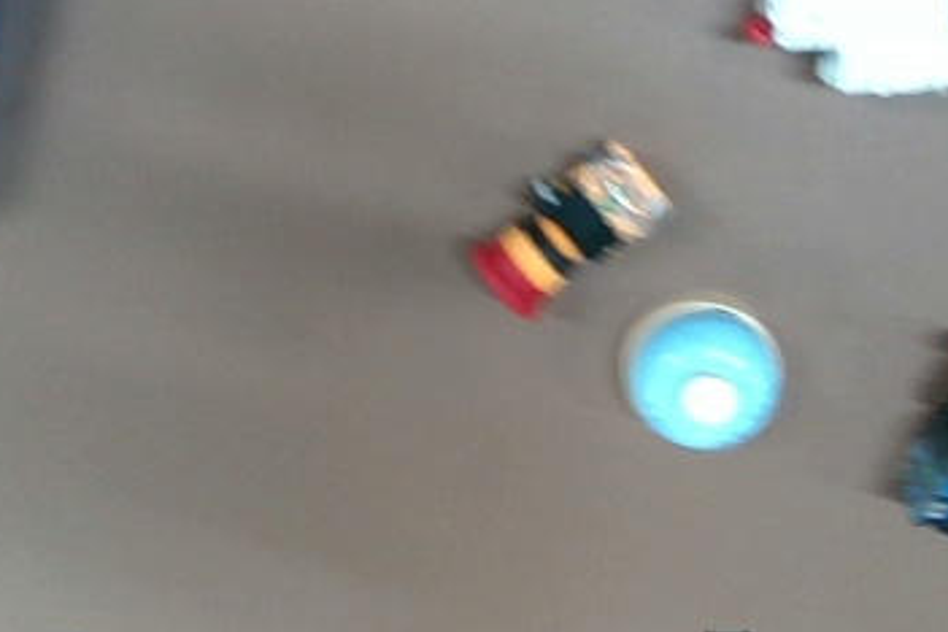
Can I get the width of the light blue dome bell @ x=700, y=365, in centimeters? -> Best guess: 6.4 centimeters.
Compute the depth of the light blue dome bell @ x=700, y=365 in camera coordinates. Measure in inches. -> The camera is 16.4 inches from the light blue dome bell @ x=700, y=365.
